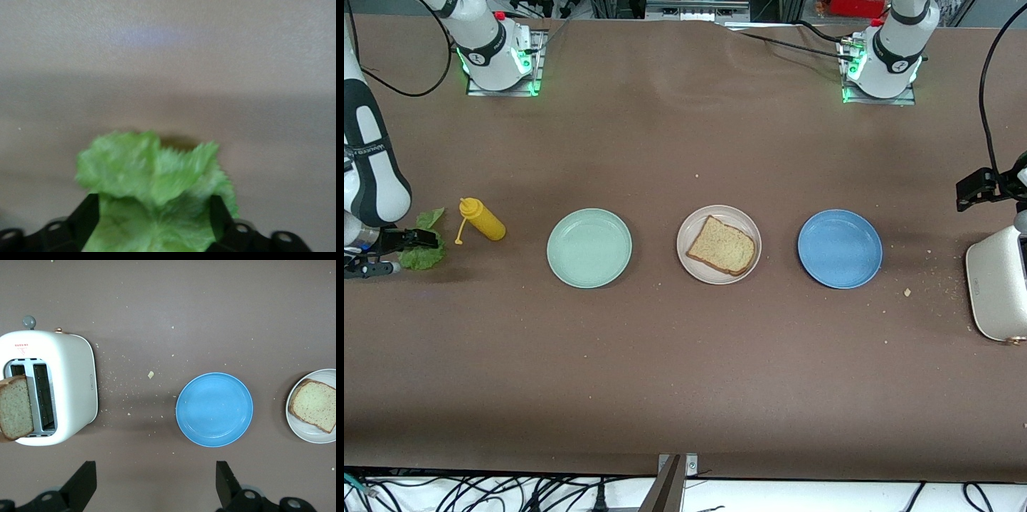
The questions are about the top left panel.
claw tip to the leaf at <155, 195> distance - 5 centimetres
